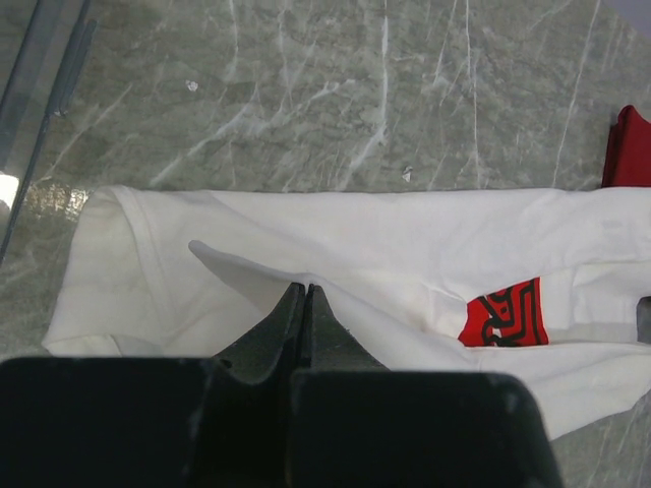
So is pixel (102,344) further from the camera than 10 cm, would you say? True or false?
True.
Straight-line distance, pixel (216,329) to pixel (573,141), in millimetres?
distance from pixel (216,329) to pixel (573,141) is roughly 448 mm
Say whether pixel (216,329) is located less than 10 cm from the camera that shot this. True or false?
False.
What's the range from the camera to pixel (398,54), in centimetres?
From the viewpoint of this photo, pixel (398,54) is 32.3 cm away.
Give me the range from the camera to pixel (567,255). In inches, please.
In camera coordinates, pixel (567,255) has a depth of 16.8 in.
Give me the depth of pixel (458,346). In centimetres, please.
In camera coordinates, pixel (458,346) has a depth of 33.9 cm.
